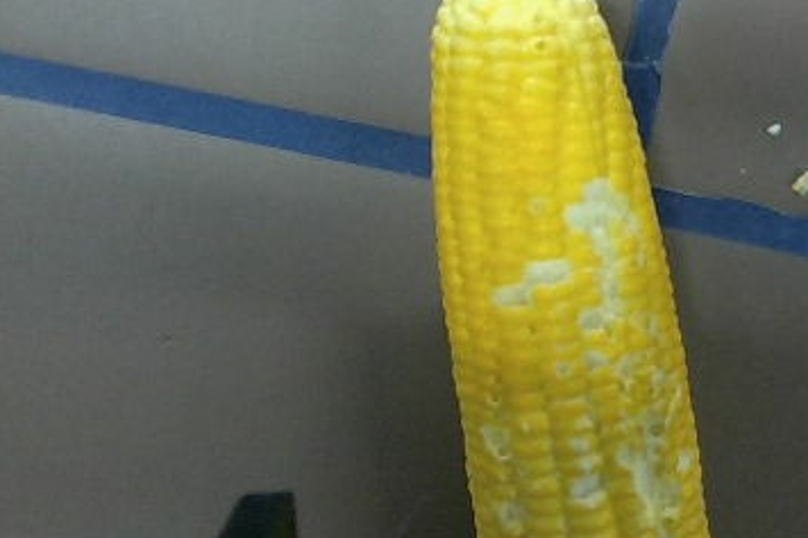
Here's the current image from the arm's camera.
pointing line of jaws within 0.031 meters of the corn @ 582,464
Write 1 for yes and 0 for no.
1
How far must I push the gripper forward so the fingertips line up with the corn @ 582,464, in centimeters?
4.5 centimeters
